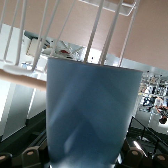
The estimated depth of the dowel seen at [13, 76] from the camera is 17.8 cm.
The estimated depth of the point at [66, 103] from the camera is 9.7 cm.
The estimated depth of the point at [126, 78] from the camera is 9.2 cm.
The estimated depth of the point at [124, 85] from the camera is 9.3 cm.
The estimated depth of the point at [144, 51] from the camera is 43.4 cm.
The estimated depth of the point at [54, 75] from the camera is 9.7 cm.
